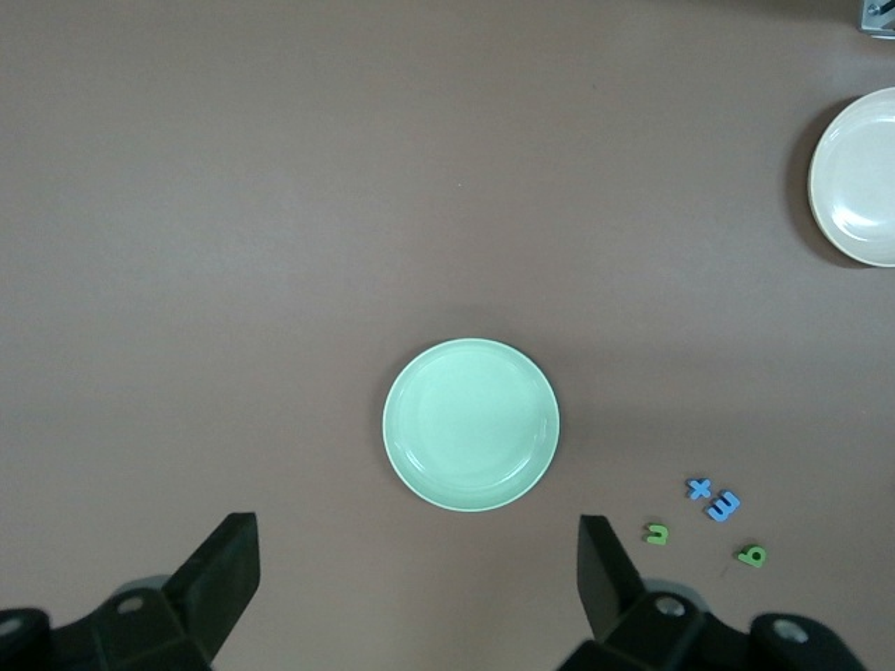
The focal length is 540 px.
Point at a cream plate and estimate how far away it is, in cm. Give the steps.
Location: (855, 181)
Endpoints: (850, 104), (850, 257)
Size in pixels = 257 − 104 = 153 px
Physical size ≈ 16.9 cm
Depth = focal length × physical size / size in pixels = 540 × 16.9 / 153 = 59.6 cm
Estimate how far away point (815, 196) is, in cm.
61.1
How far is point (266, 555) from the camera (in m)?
0.645
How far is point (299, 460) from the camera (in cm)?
63.5
